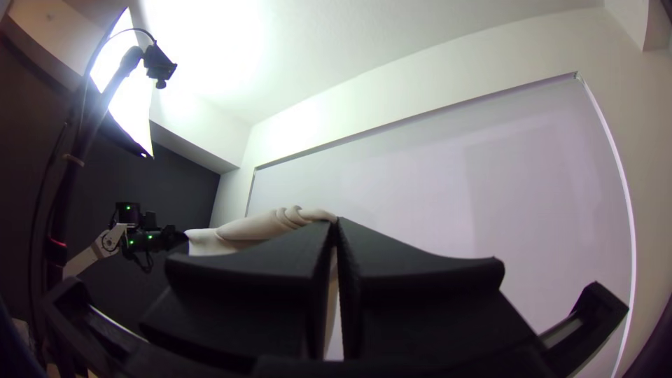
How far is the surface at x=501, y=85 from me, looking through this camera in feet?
2.4 feet.
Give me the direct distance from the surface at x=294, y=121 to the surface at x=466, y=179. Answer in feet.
3.5 feet.
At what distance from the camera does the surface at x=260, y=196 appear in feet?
4.6 feet.
